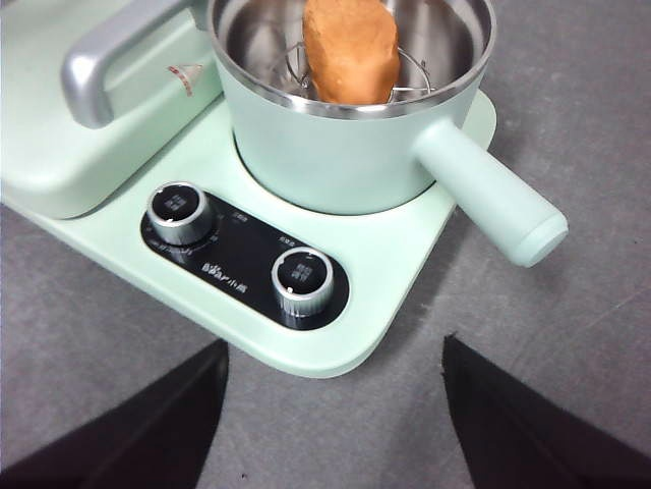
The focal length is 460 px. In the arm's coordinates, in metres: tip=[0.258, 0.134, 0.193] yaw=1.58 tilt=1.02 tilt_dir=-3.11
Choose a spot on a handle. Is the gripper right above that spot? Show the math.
Handle: at (525, 226)
Where the gripper would land: (342, 477)
Error right in the picture: about 0.084 m
Error up in the picture: about 0.080 m
Picture right, in the arm's axes = (cos(yaw), sin(yaw)) = (cos(1.58), sin(1.58)) = (-0.009, 1.000)
Picture up, in the arm's axes = (-sin(yaw), cos(yaw)) = (-1.000, -0.009)
Move = error right * picture right + error up * picture up = 0.084 * (-0.009, 1.000) + 0.080 * (-1.000, -0.009) = (-0.081, 0.083) m
Goal = tip + move = (0.258, 0.134) + (-0.081, 0.083) = (0.177, 0.217) m
Distance to move = sqrt((-0.081)^2 + 0.083^2) = 0.116 m
Lined up (within 0.02 m)? 0.116 >= 0.02, so no
